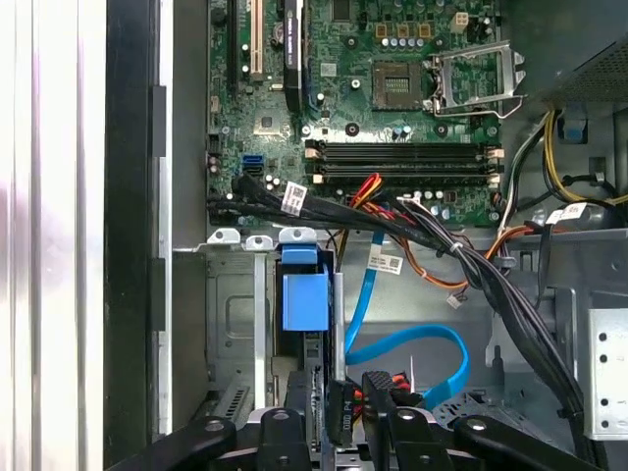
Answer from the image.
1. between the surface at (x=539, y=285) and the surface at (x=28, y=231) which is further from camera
The surface at (x=28, y=231)
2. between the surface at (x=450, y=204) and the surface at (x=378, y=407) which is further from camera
The surface at (x=450, y=204)
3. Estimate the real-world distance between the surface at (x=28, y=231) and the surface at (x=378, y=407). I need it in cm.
35.1 centimetres
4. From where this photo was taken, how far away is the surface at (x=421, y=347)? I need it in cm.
33.9 centimetres
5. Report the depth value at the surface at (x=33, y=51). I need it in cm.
34.0 centimetres
